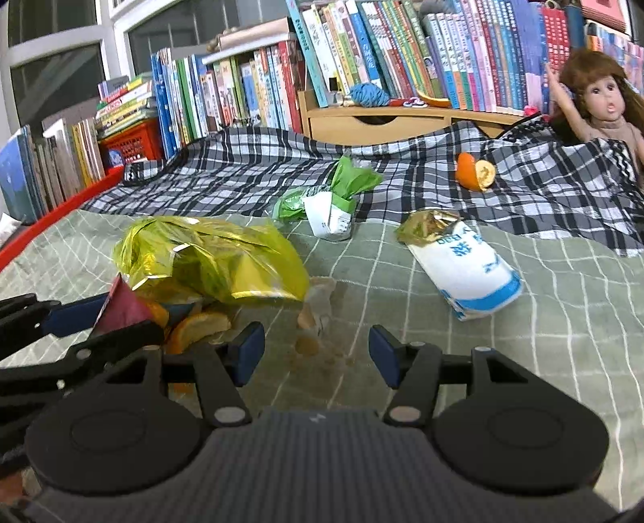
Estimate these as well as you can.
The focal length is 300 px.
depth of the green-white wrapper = 253 millimetres.
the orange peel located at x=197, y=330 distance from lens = 175 millimetres.
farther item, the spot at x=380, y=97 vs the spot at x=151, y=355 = The spot at x=380, y=97.
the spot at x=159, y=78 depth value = 507 millimetres.
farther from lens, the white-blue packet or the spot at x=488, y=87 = The spot at x=488, y=87.
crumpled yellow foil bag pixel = x=209, y=258
